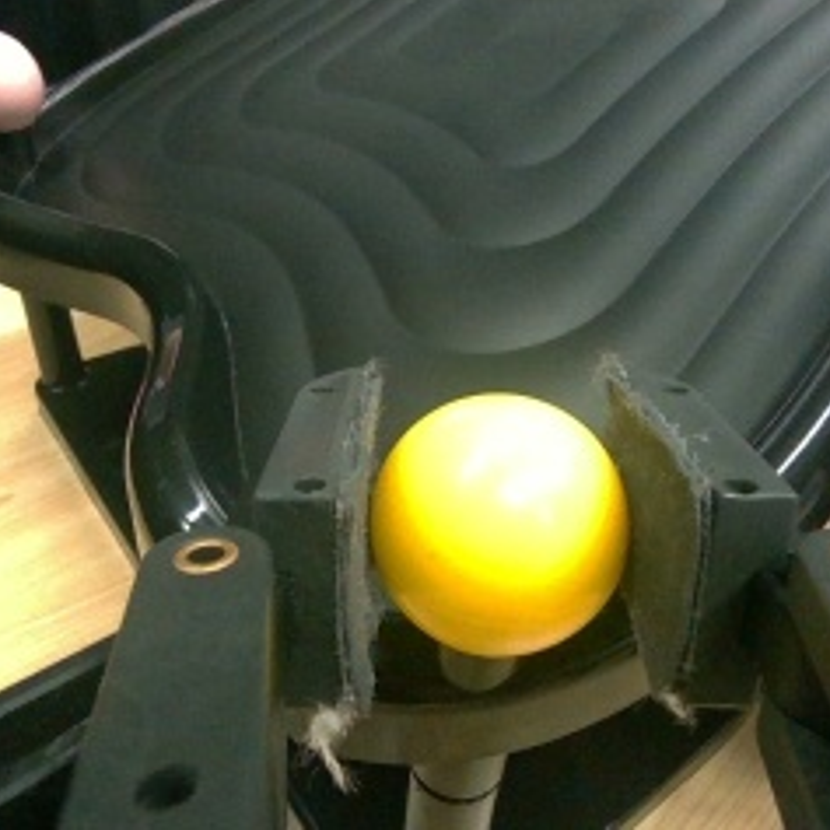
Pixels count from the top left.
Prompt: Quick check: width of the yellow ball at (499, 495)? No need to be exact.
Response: 29 millimetres

